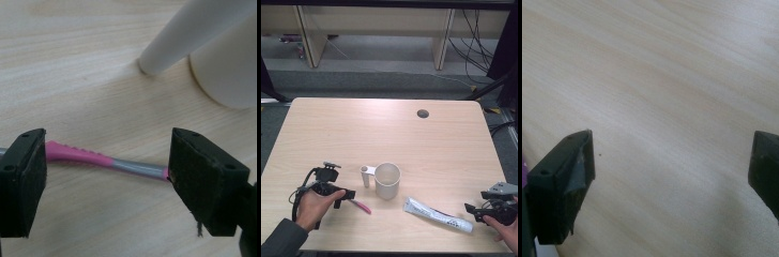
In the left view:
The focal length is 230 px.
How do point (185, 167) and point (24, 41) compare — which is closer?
point (185, 167)

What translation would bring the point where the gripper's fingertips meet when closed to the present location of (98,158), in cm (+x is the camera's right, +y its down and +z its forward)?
(-0.9, 1.1, 2.0)

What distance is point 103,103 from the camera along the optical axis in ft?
0.471

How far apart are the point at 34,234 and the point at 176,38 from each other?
0.123 m

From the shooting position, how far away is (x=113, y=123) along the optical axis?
0.472 ft

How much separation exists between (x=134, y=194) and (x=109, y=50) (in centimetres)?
9.2

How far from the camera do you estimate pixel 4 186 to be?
61mm

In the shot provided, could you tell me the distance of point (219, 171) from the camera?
73mm

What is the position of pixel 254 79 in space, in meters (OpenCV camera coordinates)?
(0.069, -0.027, 0.143)

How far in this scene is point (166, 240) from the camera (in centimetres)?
14.6

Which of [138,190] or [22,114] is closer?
[22,114]

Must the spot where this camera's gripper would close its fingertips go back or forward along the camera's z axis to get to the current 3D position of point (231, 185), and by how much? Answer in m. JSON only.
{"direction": "back", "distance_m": 0.039}

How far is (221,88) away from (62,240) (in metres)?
0.135

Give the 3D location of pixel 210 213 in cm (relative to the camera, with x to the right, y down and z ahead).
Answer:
(2.5, 2.7, 7.8)

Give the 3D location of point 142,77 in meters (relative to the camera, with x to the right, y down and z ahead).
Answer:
(0.009, -0.034, 0.158)

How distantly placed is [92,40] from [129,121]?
2.26 inches

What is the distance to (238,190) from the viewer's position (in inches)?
2.92

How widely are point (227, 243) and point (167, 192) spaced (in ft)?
0.180

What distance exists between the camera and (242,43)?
134 mm

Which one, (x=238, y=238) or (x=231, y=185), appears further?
(x=238, y=238)

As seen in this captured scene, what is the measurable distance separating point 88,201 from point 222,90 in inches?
4.39

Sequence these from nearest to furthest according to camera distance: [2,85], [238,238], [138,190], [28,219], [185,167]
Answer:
[28,219] → [185,167] → [2,85] → [138,190] → [238,238]

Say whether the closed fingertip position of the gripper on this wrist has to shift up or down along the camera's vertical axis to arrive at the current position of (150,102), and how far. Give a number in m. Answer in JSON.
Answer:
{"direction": "up", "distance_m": 0.024}

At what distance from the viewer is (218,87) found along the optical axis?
16.3cm

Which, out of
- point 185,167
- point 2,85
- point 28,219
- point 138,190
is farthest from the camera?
point 138,190

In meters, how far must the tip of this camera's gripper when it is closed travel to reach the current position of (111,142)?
0.029

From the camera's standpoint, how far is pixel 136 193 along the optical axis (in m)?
0.143
